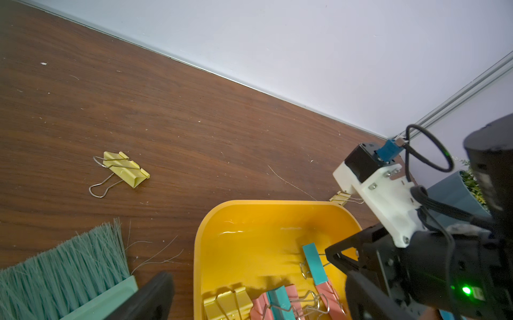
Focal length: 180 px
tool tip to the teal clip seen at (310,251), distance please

21.2 centimetres

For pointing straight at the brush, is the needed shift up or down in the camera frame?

down

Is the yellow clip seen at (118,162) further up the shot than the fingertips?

yes

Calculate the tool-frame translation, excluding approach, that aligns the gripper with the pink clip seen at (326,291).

right: 10.2 centimetres and down: 17.4 centimetres

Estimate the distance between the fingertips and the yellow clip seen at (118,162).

23.9 centimetres

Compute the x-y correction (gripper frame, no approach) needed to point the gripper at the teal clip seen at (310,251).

right: 8.4 centimetres and down: 14.1 centimetres

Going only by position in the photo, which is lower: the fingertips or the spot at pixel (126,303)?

the spot at pixel (126,303)

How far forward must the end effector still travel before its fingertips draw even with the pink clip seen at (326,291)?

9.7 centimetres

